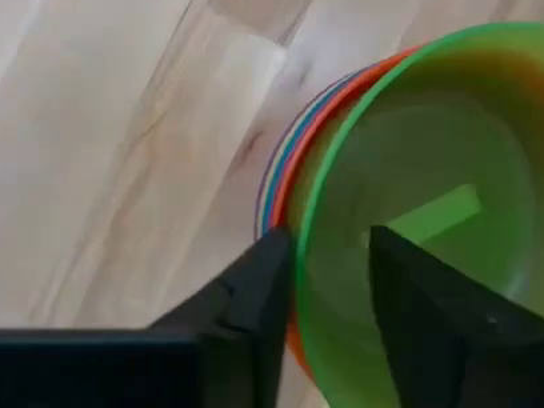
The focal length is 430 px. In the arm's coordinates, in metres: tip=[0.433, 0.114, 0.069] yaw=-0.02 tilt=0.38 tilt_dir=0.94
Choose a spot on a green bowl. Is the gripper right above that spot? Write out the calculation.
Green bowl: at (495, 182)
Going straight down, the gripper lands at: (307, 227)
Offset right in the picture ≈ 0.070 m
Offset up in the picture ≈ 0.013 m
Picture right, in the arm's axes = (cos(yaw), sin(yaw)) = (cos(-0.02), sin(-0.02)) = (1.000, -0.020)
Picture up, in the arm's axes = (-sin(yaw), cos(yaw)) = (0.020, 1.000)
Move = offset right * picture right + offset up * picture up = 0.070 * (1.000, -0.020) + 0.013 * (0.020, 1.000) = (0.070, 0.012) m
New position = tip + move = (0.433, 0.114) + (0.070, 0.012) = (0.503, 0.126) m
Distance to move = sqrt(0.070^2 + 0.012^2) = 0.071 m
Lined up (within 0.02 m)? 0.071 >= 0.02, so no
